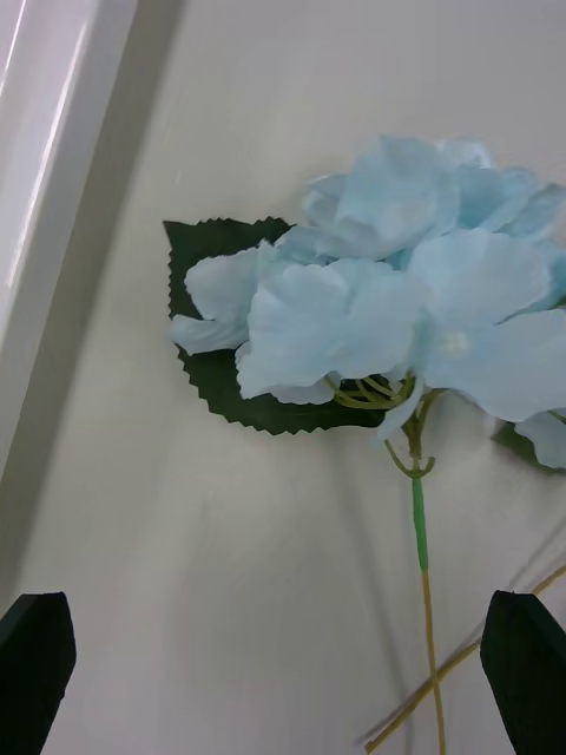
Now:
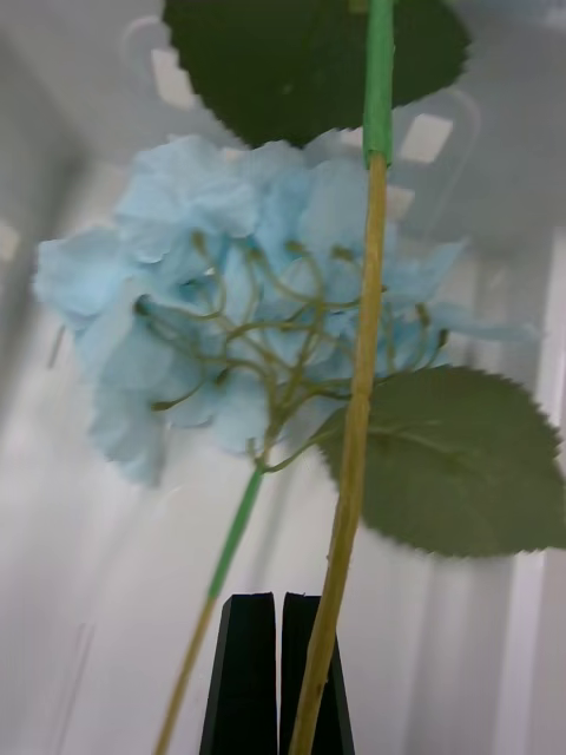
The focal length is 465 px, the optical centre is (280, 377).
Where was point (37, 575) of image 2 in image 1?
out of view
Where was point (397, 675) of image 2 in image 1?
out of view
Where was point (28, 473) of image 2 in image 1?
out of view
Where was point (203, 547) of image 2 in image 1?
out of view
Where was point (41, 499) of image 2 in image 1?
out of view
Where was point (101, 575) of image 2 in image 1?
out of view
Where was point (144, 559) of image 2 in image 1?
out of view
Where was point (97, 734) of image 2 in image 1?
out of view
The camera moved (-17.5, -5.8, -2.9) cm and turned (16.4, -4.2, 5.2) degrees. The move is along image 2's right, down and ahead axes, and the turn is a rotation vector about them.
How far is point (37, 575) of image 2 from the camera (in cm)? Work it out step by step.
In image 1: out of view, so can't triangulate
Depth ≈ 20.4 cm
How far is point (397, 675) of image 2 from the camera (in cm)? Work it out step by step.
In image 1: out of view, so can't triangulate
Depth ≈ 20.4 cm
